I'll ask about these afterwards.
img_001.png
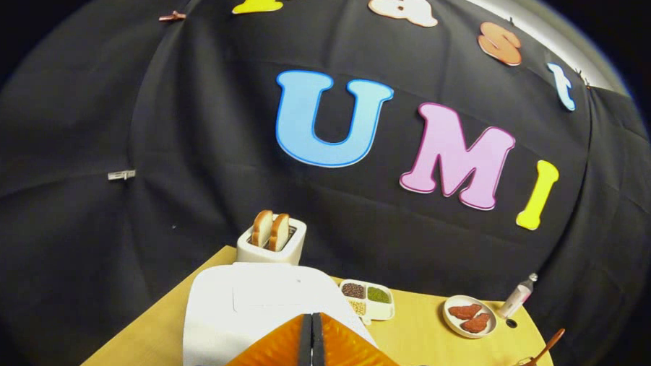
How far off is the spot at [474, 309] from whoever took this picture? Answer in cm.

48.9

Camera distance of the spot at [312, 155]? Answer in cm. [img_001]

63.8

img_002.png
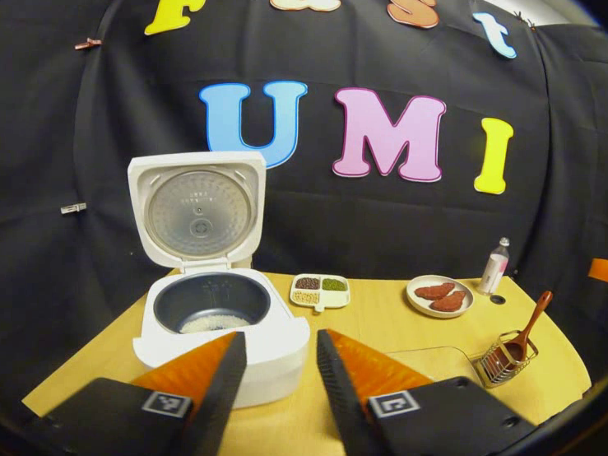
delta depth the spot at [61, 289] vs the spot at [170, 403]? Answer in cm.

54.0

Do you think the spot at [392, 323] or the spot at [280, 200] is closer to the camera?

spot at [392, 323]

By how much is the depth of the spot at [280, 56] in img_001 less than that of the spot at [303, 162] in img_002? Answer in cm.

12.9

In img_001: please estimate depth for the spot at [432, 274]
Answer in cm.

64.9

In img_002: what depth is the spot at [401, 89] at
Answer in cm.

65.1

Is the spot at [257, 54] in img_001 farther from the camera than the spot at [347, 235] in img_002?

no

